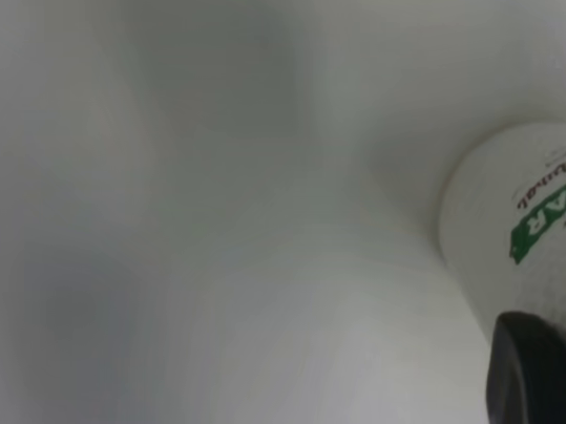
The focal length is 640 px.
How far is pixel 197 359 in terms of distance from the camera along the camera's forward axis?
0.745 feet

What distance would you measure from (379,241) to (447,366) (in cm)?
5.5

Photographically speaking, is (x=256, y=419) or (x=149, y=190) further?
(x=256, y=419)

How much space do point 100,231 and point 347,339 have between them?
0.307ft

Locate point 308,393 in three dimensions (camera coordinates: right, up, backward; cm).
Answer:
(0.9, -6.6, -23.4)

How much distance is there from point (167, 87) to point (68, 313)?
0.083m

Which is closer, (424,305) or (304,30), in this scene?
(304,30)

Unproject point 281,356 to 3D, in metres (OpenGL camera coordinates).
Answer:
(0.000, -0.052, -0.230)

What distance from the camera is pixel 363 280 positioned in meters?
0.227

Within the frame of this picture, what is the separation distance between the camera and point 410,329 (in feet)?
0.762

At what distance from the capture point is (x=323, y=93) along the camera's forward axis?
211mm

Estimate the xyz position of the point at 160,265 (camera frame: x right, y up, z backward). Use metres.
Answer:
(-0.042, -0.018, -0.219)

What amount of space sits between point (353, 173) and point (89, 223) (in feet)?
0.292

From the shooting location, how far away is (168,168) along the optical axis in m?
0.212

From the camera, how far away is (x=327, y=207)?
0.722 feet

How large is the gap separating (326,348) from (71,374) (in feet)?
0.289

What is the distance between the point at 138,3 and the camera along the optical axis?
0.201 meters

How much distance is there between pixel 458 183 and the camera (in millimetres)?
203

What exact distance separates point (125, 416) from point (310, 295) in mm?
77

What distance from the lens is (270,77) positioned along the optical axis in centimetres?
20.9
